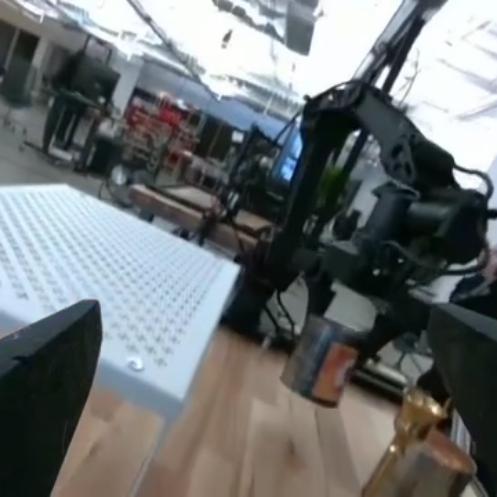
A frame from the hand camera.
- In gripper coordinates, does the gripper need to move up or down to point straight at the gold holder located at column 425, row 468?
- down
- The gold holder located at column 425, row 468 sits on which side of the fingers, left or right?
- right
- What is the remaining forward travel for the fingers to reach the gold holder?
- 23.6 cm
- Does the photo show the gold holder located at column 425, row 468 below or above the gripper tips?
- below
